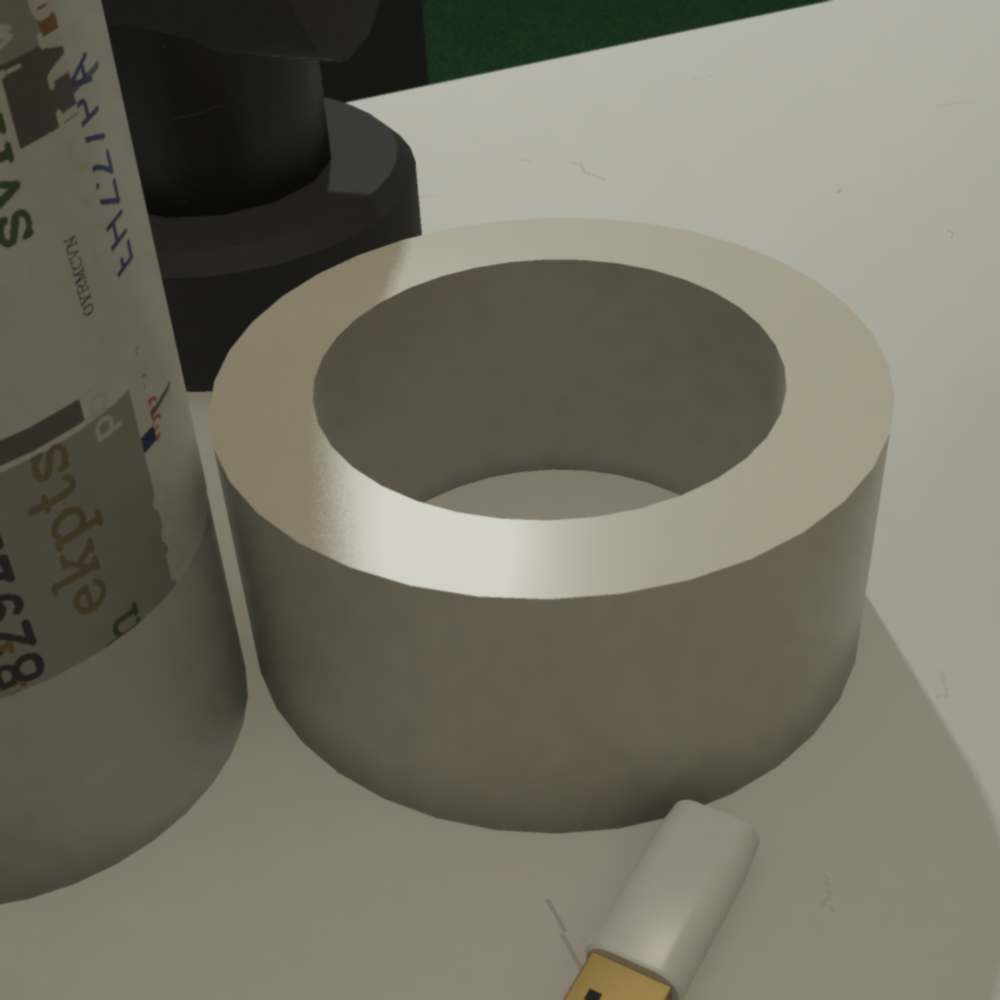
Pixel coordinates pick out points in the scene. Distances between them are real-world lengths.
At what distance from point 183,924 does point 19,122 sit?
0.378 feet

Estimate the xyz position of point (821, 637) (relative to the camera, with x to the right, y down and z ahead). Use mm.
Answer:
(49, 21, 215)

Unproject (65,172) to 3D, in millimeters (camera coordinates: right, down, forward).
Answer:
(-50, -38, 164)

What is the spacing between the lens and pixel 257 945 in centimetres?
20.3

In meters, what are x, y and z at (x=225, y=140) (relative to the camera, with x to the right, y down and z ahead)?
(-0.058, -0.076, 0.300)

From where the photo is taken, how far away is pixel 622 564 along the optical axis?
192 mm

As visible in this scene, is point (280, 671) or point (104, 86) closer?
point (104, 86)

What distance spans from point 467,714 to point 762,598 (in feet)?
0.147

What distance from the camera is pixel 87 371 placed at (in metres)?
0.176

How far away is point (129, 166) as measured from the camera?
181mm

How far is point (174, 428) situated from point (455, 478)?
3.65 inches

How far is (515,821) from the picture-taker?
0.216 m

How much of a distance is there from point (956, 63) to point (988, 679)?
27.5 centimetres

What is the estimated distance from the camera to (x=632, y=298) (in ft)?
0.854

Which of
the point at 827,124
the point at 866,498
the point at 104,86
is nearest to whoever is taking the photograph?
the point at 104,86

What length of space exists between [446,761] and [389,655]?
21 mm

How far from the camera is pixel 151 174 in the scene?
303 millimetres

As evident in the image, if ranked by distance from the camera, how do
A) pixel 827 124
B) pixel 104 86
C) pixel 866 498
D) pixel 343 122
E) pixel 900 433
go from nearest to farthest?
1. pixel 104 86
2. pixel 866 498
3. pixel 900 433
4. pixel 343 122
5. pixel 827 124

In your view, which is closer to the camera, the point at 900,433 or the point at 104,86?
the point at 104,86

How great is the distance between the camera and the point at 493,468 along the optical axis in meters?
0.287

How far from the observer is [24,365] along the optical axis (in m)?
0.167

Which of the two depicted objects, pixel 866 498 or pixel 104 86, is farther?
pixel 866 498

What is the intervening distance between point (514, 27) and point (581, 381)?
9.063 ft
